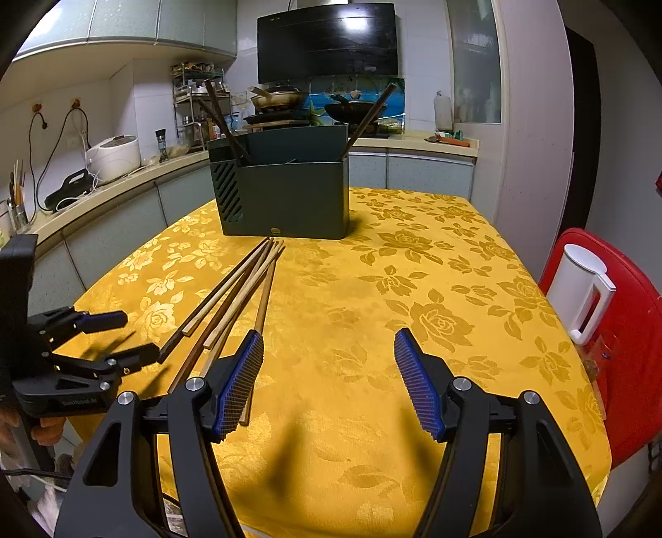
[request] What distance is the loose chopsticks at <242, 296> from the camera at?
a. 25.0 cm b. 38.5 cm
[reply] a
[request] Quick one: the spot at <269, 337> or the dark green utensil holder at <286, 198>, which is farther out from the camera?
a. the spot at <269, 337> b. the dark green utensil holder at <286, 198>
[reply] b
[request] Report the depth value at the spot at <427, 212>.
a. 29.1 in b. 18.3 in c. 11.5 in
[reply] b
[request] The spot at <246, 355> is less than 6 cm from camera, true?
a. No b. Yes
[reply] a
